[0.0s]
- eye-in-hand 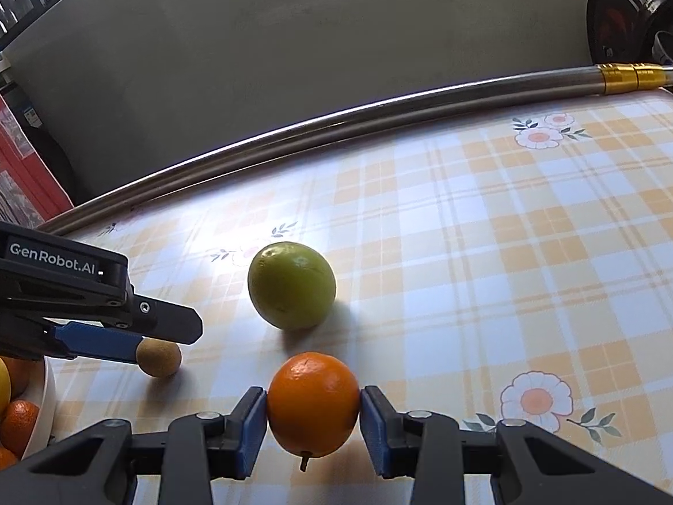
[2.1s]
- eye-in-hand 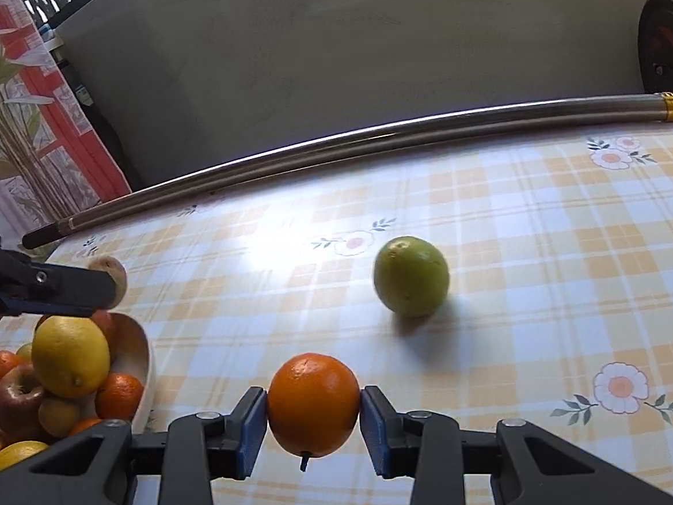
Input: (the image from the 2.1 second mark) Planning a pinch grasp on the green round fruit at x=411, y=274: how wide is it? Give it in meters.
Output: 0.044
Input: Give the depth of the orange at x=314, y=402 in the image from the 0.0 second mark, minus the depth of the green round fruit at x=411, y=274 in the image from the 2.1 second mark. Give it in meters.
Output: -0.105
